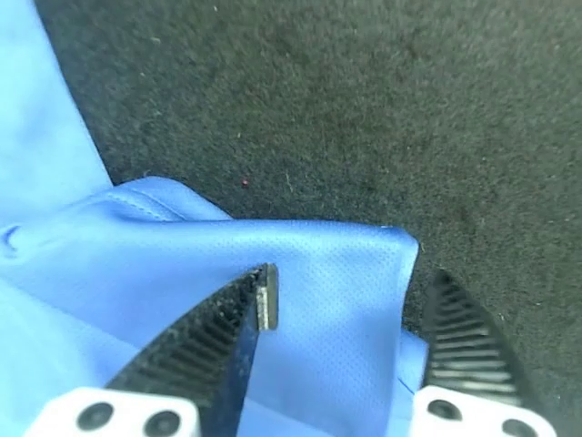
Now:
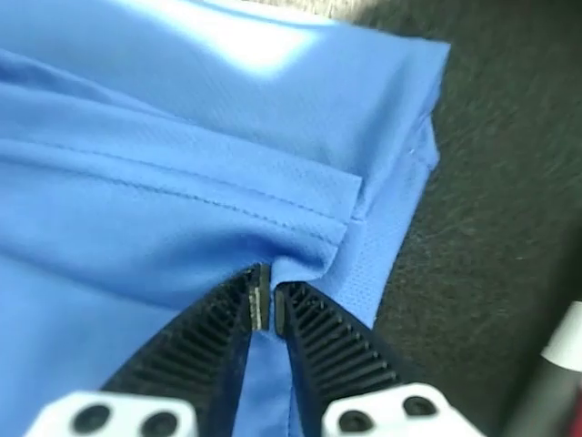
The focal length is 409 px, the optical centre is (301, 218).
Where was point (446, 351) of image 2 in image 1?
out of view
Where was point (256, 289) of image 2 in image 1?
moved
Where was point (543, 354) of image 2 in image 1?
out of view
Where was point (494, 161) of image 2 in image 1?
out of view
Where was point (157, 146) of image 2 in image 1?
out of view
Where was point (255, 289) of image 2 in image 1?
moved
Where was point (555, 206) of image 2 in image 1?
out of view
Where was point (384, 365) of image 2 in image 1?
on the gripper
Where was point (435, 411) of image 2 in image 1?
on the gripper
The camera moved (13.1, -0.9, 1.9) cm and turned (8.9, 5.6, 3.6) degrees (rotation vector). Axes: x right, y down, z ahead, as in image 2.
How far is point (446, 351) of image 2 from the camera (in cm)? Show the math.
Match in image 1: out of view, so can't triangulate
Depth ≈ 14.4 cm
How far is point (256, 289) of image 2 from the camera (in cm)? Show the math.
Match in image 1: it moved, so can't triangulate
Depth ≈ 12.1 cm
